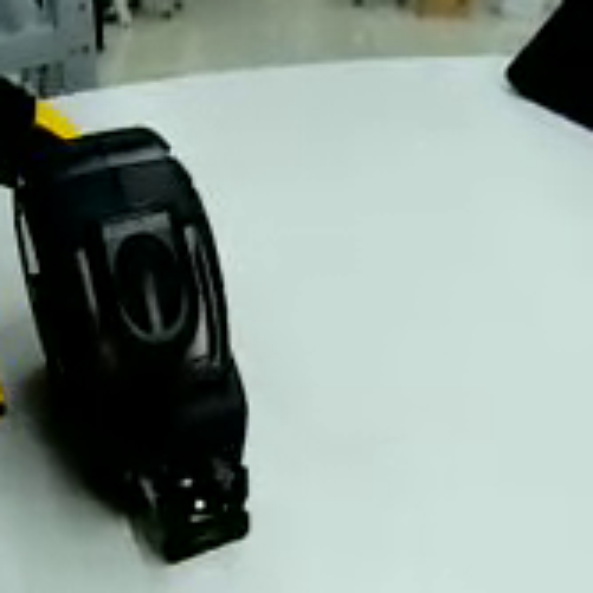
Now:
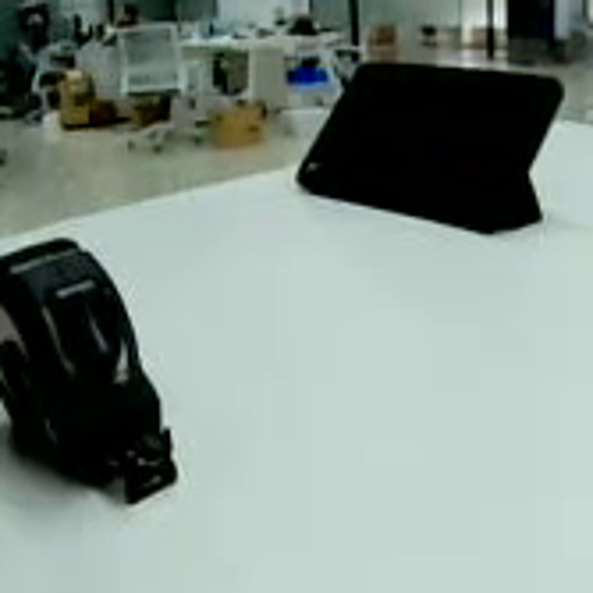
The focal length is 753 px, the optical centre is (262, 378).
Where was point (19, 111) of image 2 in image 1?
out of view
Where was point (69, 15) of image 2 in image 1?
out of view
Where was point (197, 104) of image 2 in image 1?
out of view
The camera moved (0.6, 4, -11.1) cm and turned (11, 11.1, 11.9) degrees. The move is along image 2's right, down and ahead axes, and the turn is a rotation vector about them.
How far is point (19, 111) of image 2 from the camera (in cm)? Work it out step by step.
In image 1: out of view, so can't triangulate
Depth by eye ≈ 488.7 cm
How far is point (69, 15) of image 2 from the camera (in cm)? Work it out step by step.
In image 1: out of view, so can't triangulate
Depth by eye ≈ 498.5 cm
